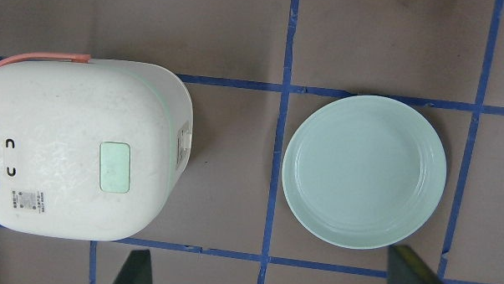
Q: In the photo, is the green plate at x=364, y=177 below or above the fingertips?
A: In the photo, the green plate at x=364, y=177 is above the fingertips.
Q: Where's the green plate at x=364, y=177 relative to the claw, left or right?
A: I'd say right.
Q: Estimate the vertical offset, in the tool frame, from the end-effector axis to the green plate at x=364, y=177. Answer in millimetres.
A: It's 53 millimetres down in the gripper's frame.
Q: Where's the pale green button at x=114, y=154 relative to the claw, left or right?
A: I'd say left.
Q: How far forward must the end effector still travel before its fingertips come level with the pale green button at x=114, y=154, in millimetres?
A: The pale green button at x=114, y=154 is 177 millimetres ahead.
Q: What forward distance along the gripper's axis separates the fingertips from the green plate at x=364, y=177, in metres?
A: 0.34 metres forward.
